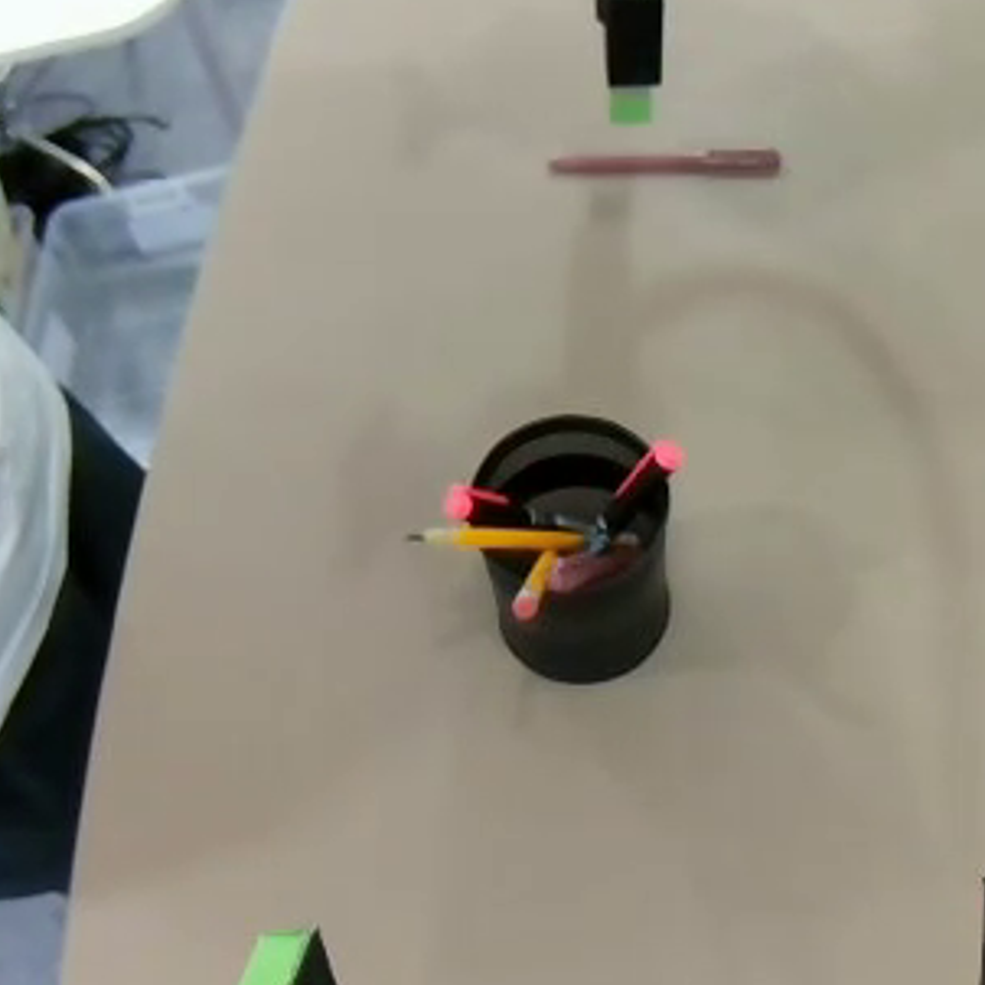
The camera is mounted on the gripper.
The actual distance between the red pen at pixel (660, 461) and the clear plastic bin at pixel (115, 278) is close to 67.7 in.
